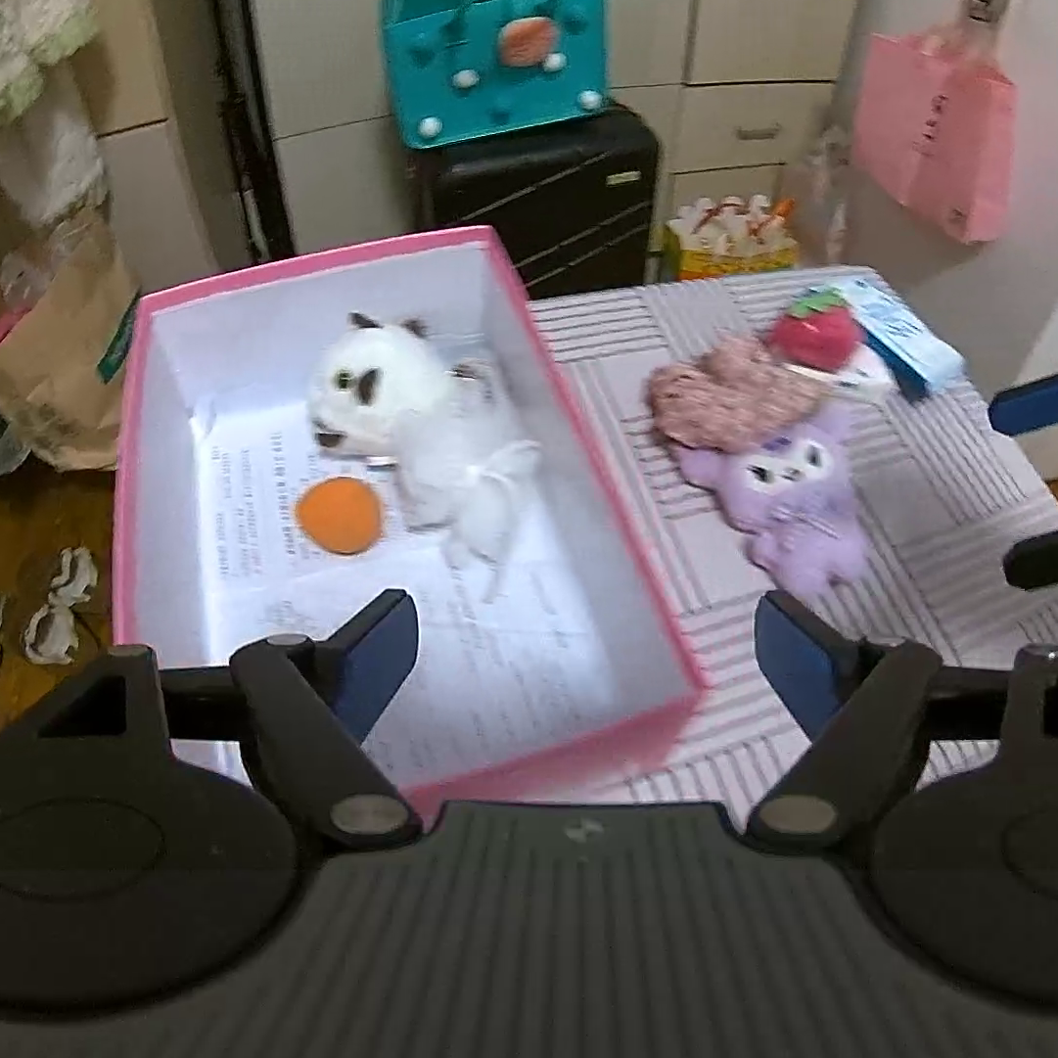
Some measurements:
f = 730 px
Suppose this photo were printed on window glass so it reads correctly from indoors. Seen from indoors, is the blue-and-white packet at (904, 334) to the left or right of the orange sponge?

right

Which side of the blue-and-white packet at (904, 334) would you tap to send it away from the middle of the picture, right or left?

left

From this camera angle, which side of the speckled pink pouch should you avoid searching to find the orange sponge: left or right?

right

To remove the speckled pink pouch from the shot by discarding one half, left or right, which half goes?

right

